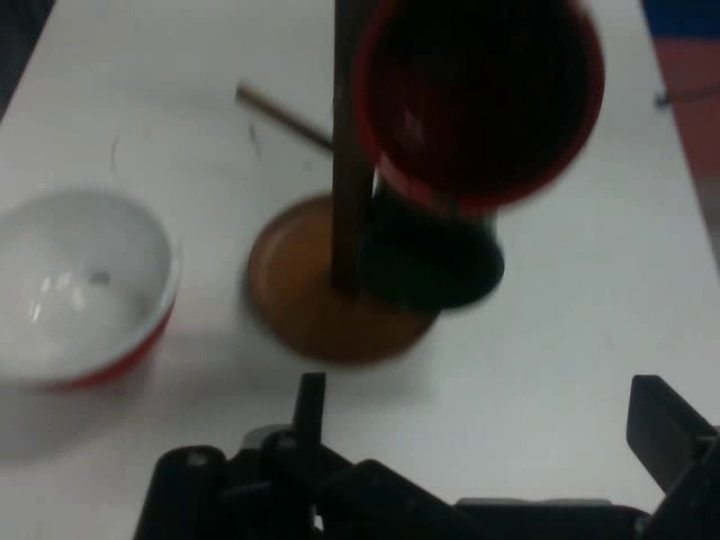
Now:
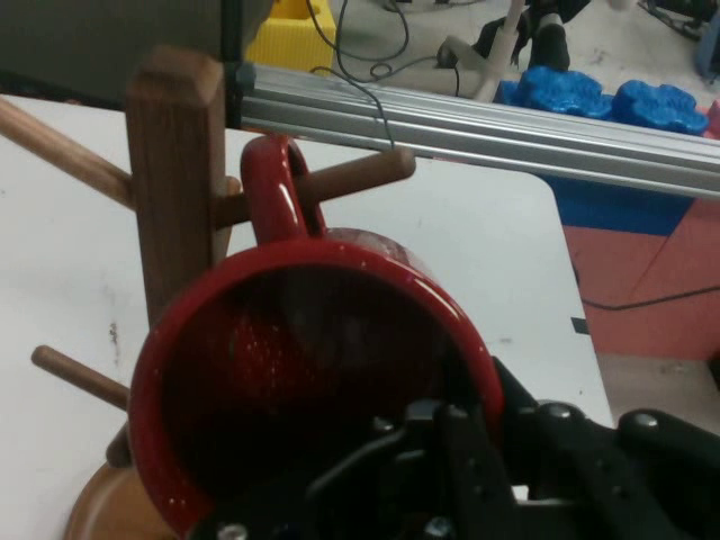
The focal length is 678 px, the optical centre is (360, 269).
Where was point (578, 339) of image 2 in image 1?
[659, 114]
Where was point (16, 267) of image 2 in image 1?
[162, 87]
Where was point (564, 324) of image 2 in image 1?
[645, 105]
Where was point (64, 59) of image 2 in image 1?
out of view
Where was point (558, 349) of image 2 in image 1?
[640, 126]
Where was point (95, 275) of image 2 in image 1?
[227, 89]
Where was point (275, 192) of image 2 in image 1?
out of view
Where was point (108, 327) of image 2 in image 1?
[247, 130]
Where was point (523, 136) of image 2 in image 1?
out of view
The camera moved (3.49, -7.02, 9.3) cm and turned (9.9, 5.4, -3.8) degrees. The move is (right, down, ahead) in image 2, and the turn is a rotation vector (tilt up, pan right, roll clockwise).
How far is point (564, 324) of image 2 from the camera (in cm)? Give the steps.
In image 1: (645, 105)
Lens distortion: small
Without the rotation = (645, 105) rotated by (-9.9, -5.4, 3.8) degrees = (573, 245)
Parallax in y = 245 - 324 = -79 px
Pixels from centre = 245 - 269 = -24 px
Depth = (focal length * move down - pixels from centre * move ahead) / parallax = (678 * (-7.02) - (-24) * 9.3) / (-79) = (-4759.56 - (-223.2)) / (-79) = -4536.36 / (-79) = 57.4 cm
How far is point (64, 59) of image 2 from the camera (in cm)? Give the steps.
In image 1: out of view, so can't triangulate
Depth ≈ 73.9 cm
